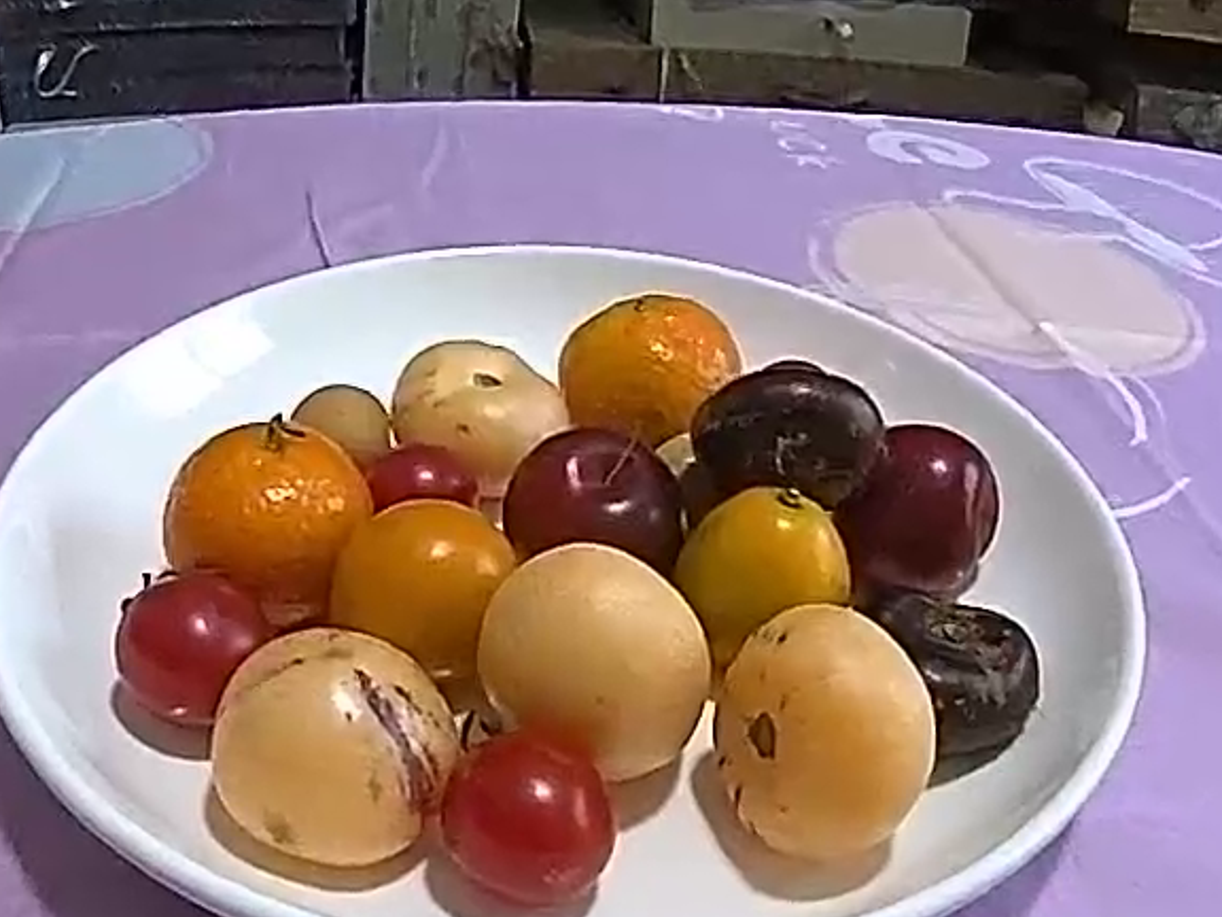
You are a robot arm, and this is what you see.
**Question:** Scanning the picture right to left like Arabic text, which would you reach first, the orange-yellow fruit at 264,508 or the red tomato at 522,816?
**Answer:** the red tomato

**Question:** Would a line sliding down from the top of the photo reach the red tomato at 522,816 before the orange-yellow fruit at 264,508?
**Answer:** no

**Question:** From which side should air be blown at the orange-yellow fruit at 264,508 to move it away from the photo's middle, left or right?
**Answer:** right

